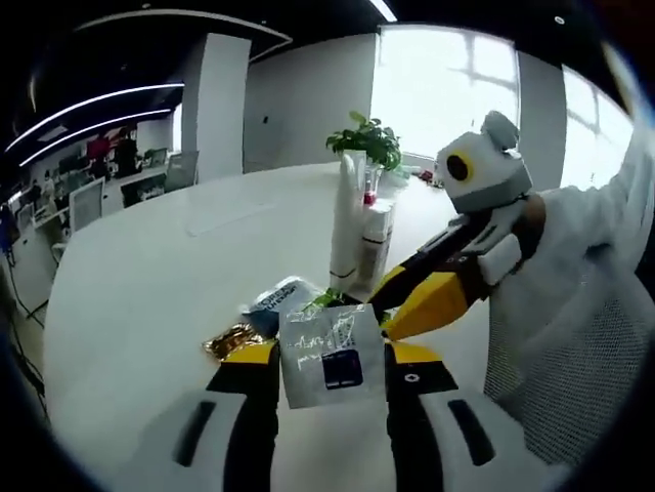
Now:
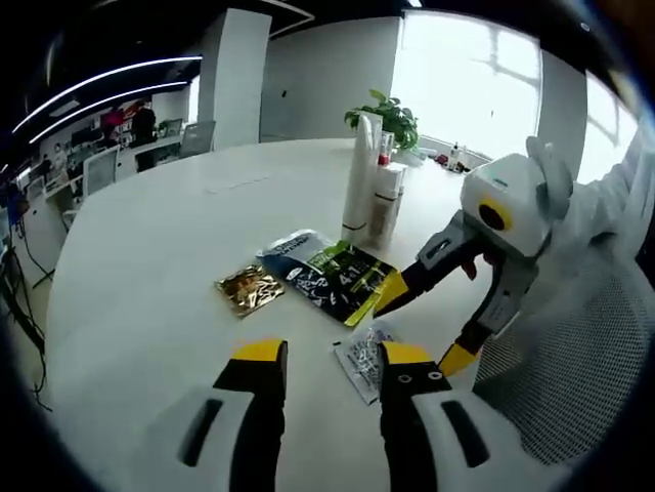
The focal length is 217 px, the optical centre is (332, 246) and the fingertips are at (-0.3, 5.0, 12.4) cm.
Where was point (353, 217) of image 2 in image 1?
[341, 264]
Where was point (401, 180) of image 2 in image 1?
[389, 219]
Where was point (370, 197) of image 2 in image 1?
[358, 240]
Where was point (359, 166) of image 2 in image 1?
[345, 207]
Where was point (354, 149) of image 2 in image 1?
[338, 183]
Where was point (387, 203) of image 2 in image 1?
[376, 246]
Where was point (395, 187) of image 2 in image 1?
[383, 228]
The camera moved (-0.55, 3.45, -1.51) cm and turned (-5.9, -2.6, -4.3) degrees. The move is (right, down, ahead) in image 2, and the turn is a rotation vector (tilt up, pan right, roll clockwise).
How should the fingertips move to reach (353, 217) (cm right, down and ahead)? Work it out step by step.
In image 1: (341, 264)
Lens distortion: small
With the camera's turn undone = (341, 264) rotated by (5.9, 2.6, 4.3) degrees = (350, 243)
Shift in y = 243 - 217 = 26 px
Pixels from centre = 243 - 246 = -3 px
Depth = (focal length * move down - pixels from centre * move ahead) / shift = (217 * 3.45 - (-3) * (-1.51)) / 26 = (748.65 - 4.53) / 26 = 744.12 / 26 = 28.6 cm
Right of the camera = (x - centre x) * depth / focal length = (353 - 332) * 28.6 / 217 = 2.8 cm
Down from the camera = (y - centre y) * depth / focal length = (217 - 246) * 28.6 / 217 = -3.8 cm
Offset = (right, down, depth) - fingertips = (2.8, -3.8, 28.6) - (-0.3, 5.0, 12.4) = (3.1, -8.8, 16.2) cm
Is that point where the fingertips would close? no
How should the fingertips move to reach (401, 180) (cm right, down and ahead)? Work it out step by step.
In image 1: (389, 219)
Lens distortion: too large to triangulate
Depth ≈ 27.5 cm
Right of the camera ≈ 9.5 cm
Down from the camera ≈ -8.9 cm
Offset = (right, down, depth) - fingertips = (9.5, -8.9, 27.5) - (-0.3, 5.0, 12.4) = (9.8, -13.9, 15.1) cm
Is that point where the fingertips would close? no
